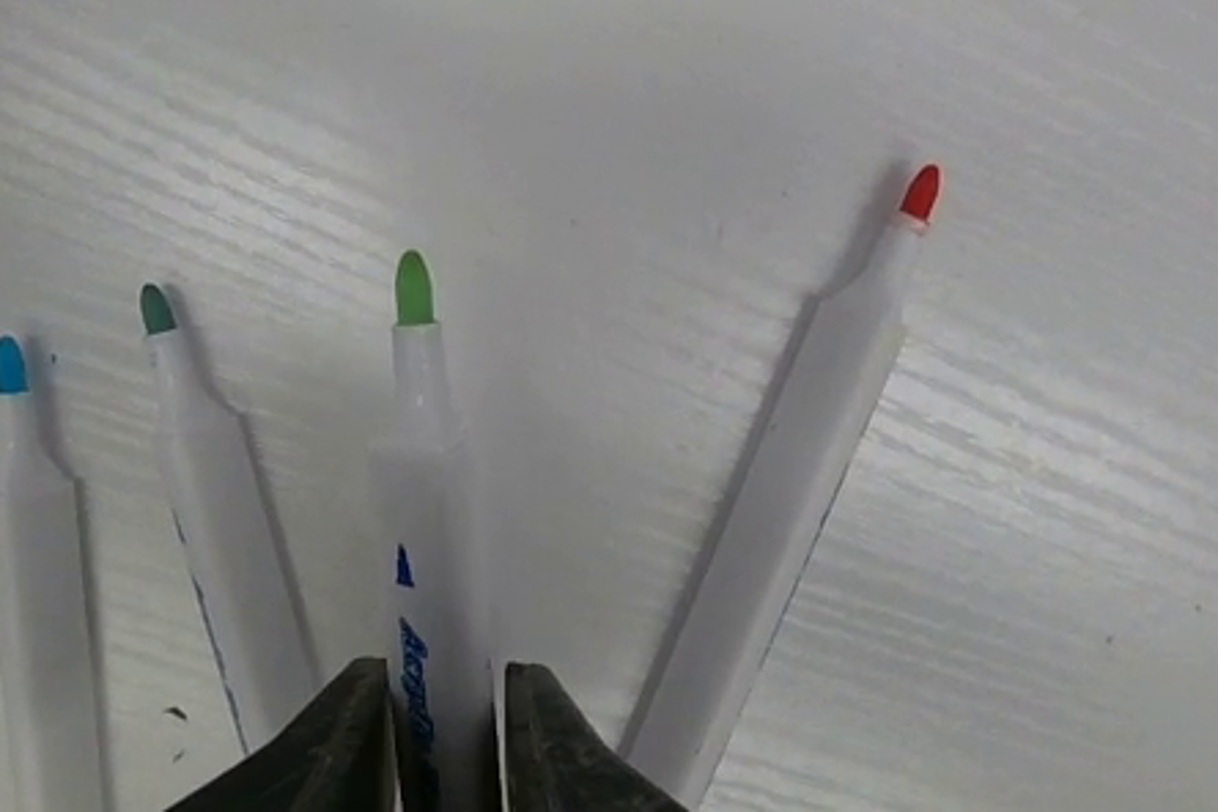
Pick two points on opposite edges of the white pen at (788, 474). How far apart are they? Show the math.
True span ≈ 1.4 cm
Edge pixels: (748, 457), (836, 496)
Apparent span = √((836 - 748)² + (496 - 457)²) = 96 px
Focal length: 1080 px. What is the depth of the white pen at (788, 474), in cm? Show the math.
Distance from the camera = focal length · true span / apparent span = 1080 · 1.4 / 96 = 15.8 cm
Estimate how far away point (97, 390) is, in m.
0.150
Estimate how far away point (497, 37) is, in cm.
13.7
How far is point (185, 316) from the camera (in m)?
0.147
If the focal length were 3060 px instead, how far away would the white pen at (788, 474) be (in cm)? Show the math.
Distance from the camera = focal length · true span / apparent span = 3060 · 1.4 / 96 = 44.6 cm
